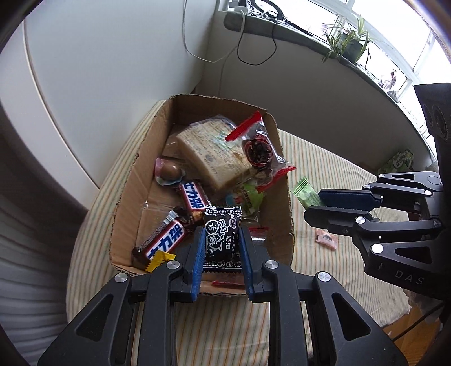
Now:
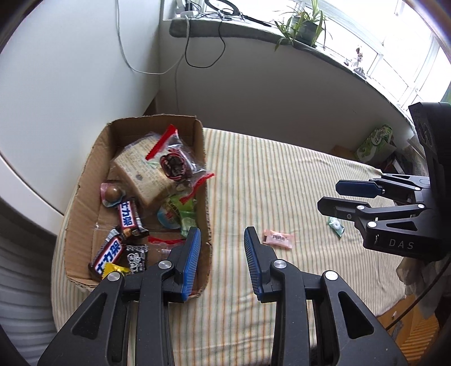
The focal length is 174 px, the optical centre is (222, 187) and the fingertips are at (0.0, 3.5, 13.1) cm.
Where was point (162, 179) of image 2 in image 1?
[238, 164]
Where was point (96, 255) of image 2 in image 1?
[148, 238]
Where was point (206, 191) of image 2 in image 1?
[287, 182]
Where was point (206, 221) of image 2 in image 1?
[288, 212]
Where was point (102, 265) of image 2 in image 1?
[156, 251]
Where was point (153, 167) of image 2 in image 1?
[228, 149]
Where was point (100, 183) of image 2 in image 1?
[156, 157]
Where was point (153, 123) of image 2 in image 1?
[222, 106]
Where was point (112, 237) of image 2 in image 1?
[172, 219]
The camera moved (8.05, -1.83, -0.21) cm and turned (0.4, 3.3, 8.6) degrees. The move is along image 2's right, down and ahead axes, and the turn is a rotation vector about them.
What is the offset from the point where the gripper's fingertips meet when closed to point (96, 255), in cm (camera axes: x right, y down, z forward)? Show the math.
Match in image 1: (148, 238)
Lens distortion: too large to triangulate
Estimated depth: about 16.4 cm
Right of the camera: about -15.8 cm
Down from the camera: about 8.6 cm
Offset = (right, down, depth) - fingertips = (-15.8, 8.6, 16.4) - (0.0, 3.5, 13.1) = (-15.8, 5.1, 3.3) cm
Would closing now pinch that exact spot? no
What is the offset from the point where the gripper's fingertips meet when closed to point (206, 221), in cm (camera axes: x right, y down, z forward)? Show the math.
Match in image 1: (288, 212)
Lens distortion: small
Corrected for the turn = (288, 212) rotated by (-0.4, -3.3, -8.6) degrees = (280, 203)
Parallax in x = 280 - 206 = 74 px
Pixels from centre = 280 - 222 = 58 px
Depth = (focal length * move right - pixels from centre * move ahead) / parallax = (174 * 8.05 - 58 * (-0.21)) / 74 = (1400.7 - (-12.18)) / 74 = 1412.88 / 74 = 19.1 cm
Right of the camera: about -1.8 cm
Down from the camera: about 3.9 cm
Offset = (right, down, depth) - fingertips = (-1.8, 3.9, 19.1) - (0.0, 3.5, 13.1) = (-1.8, 0.4, 6.0) cm
Would closing now pinch that exact spot? no
